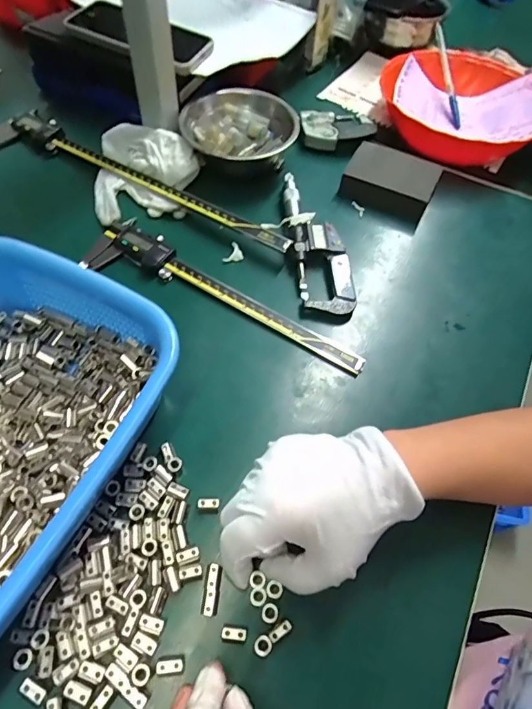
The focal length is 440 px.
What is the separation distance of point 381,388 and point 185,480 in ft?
0.573

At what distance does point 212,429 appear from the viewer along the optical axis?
34.0cm

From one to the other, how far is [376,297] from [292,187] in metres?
0.151

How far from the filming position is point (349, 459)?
0.270 m

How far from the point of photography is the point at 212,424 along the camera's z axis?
34.2 centimetres

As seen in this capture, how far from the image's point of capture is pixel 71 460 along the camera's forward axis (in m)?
0.291

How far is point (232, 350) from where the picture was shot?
14.70 inches

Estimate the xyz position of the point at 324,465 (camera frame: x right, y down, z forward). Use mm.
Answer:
(36, 68, 269)

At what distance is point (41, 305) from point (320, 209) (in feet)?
1.016

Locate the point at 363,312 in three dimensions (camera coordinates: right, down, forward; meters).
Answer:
(0.090, -0.039, 0.405)

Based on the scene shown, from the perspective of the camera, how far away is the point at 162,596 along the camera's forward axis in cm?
27.2

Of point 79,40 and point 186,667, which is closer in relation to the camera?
point 186,667

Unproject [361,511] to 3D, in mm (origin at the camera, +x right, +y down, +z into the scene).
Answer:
(55, 90, 250)

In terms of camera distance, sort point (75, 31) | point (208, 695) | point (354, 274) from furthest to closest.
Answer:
point (75, 31) > point (354, 274) > point (208, 695)

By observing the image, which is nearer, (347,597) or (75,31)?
(347,597)

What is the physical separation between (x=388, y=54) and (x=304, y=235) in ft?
1.419

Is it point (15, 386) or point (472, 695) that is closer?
point (472, 695)

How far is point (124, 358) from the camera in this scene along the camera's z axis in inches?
13.04

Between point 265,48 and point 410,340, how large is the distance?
47.1cm

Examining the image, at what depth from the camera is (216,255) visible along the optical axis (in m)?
0.435

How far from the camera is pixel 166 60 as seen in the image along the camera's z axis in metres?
0.429

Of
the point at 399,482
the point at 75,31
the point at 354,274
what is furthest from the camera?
the point at 75,31

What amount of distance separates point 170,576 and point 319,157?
47.4 centimetres
